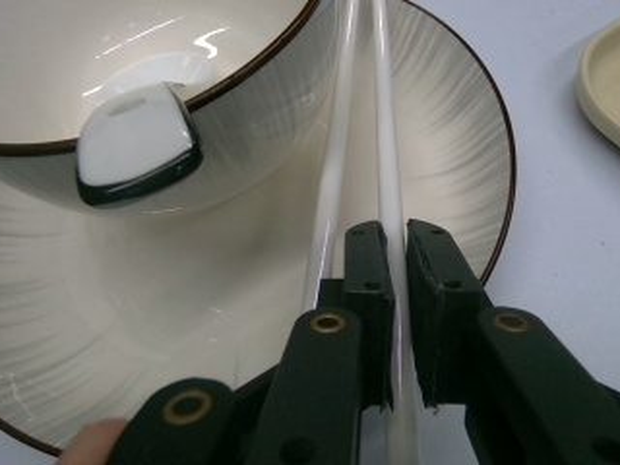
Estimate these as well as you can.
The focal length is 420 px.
how far away is the spot at (287, 328) from the camera in this shot

Approximately 12.9 cm.

Estimate how far from the lens the spot at (429, 148) is.

Close to 14.7 cm.

i need the depth for the spot at (109, 20)

The depth is 15.0 cm.

